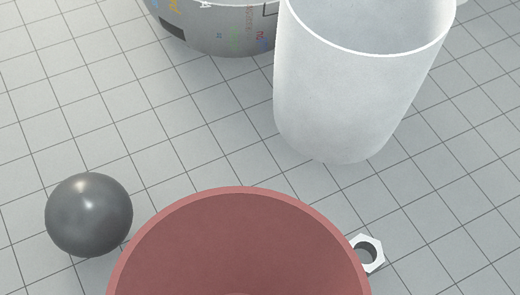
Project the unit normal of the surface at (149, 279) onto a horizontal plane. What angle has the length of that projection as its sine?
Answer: 59 deg
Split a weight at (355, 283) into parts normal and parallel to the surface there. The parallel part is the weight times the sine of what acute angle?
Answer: 72 deg
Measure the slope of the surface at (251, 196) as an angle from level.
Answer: 71 deg
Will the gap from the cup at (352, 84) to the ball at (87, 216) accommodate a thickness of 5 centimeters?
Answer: Yes
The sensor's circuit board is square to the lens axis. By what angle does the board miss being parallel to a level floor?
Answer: 32 deg
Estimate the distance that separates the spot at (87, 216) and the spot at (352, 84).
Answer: 14 centimeters
